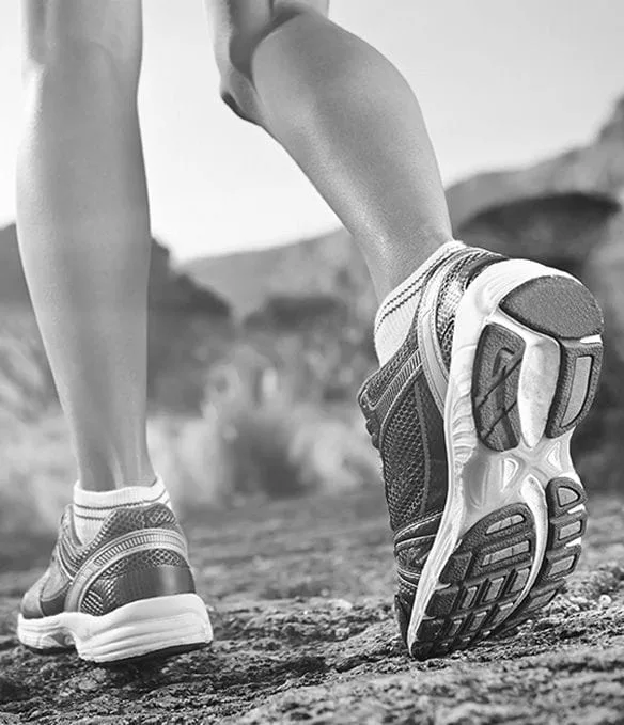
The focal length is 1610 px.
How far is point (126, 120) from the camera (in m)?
1.20
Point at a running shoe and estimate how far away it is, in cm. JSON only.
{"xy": [484, 445], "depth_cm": 98.5}
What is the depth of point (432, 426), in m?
1.02
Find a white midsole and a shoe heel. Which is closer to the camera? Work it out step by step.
White midsole: pixel (462, 439), depth ≈ 98.9 cm
Shoe heel: pixel (142, 629), depth ≈ 113.1 cm
Compare the depths: 98.9 < 113.1
Answer: white midsole
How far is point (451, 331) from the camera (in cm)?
99.3
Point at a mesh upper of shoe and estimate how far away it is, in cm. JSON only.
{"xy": [417, 421], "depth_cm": 103.0}
